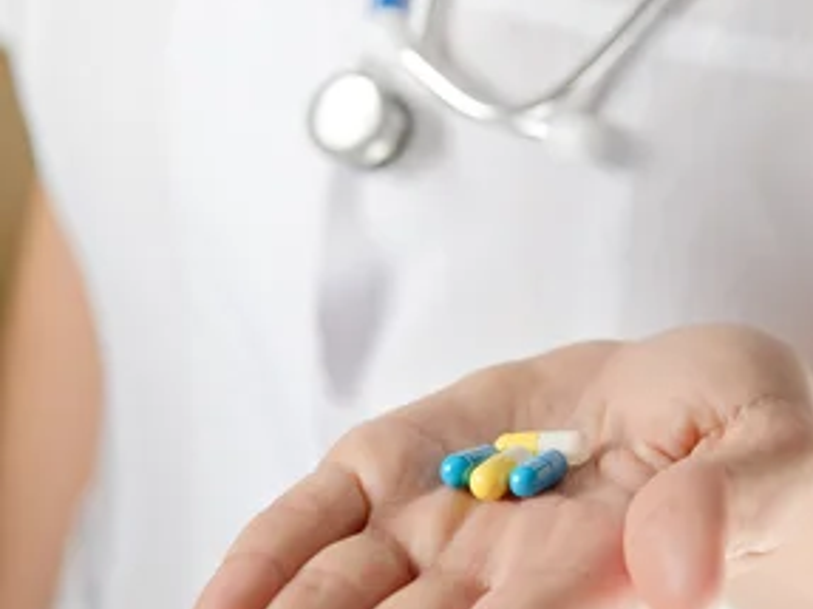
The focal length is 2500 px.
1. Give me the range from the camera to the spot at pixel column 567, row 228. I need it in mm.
Approximately 1121 mm.
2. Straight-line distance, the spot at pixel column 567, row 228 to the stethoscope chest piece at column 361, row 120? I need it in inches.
Close to 4.5 in.
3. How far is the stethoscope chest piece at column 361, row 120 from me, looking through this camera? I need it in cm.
Depth: 106.4 cm.
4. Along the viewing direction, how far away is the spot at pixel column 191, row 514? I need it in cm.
That's 121.2 cm.
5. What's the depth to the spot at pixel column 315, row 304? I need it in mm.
Depth: 1142 mm.
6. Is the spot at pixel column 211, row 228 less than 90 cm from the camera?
no
